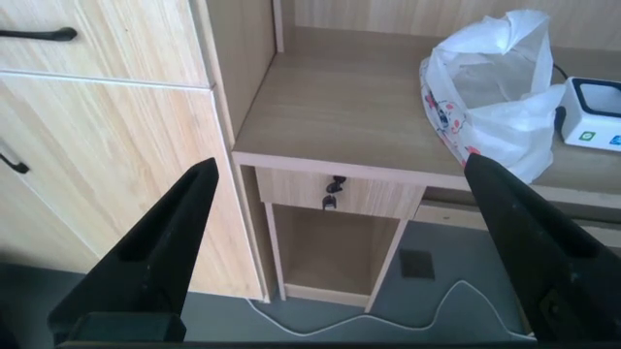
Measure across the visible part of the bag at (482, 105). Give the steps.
Real size ≈ 19.5 cm
Edge pixels: (428, 118), (564, 86)
Size in the image = √((564 − 428)² + (118 − 86)²) = 140 px
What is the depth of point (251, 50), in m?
0.523
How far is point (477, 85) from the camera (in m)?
0.608
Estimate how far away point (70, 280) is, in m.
1.031
